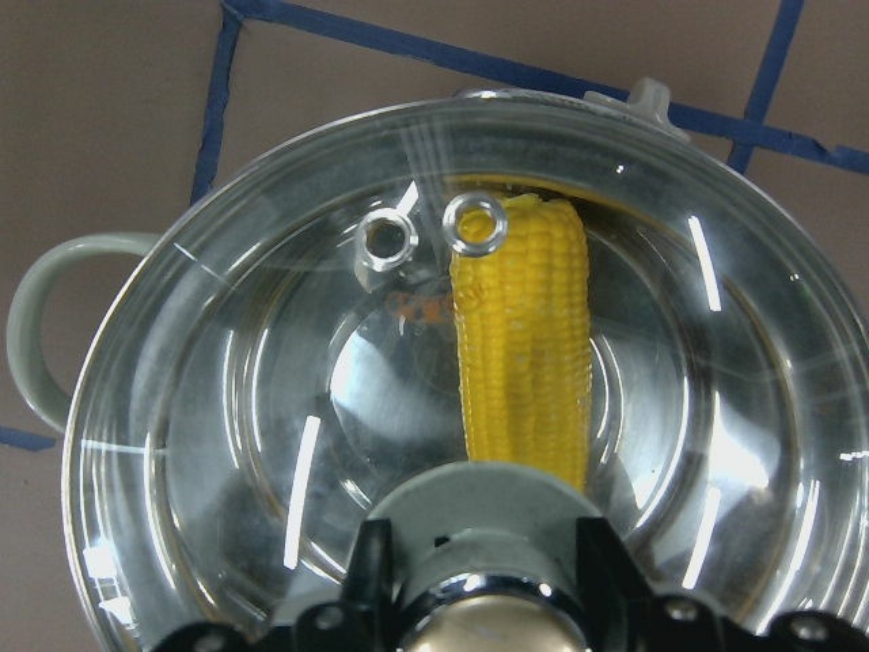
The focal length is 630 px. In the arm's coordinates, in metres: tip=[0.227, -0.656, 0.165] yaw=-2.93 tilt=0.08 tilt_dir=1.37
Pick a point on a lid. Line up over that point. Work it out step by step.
Lid: pixel (273, 372)
Spot straight below the gripper: (485, 557)
Offset right in the image ≈ -0.076 m
Offset up in the image ≈ 0.029 m
Image right, in the arm's axes = (cos(yaw), sin(yaw)) = (cos(-2.93), sin(-2.93)) = (-0.978, -0.210)
Image up, in the arm's axes = (-sin(yaw), cos(yaw)) = (0.210, -0.978)
Move = offset right × image right + offset up × image up = -0.076 × (-0.978, -0.210) + 0.029 × (0.210, -0.978) = (0.080, -0.012) m
New position = tip + move = (0.227, -0.656) + (0.080, -0.012) = (0.307, -0.668) m
Distance to move = √(0.080² + (-0.012)²) = 0.081 m
Lined up already (within 0.02 m)? 0.081 ≥ 0.02, so no
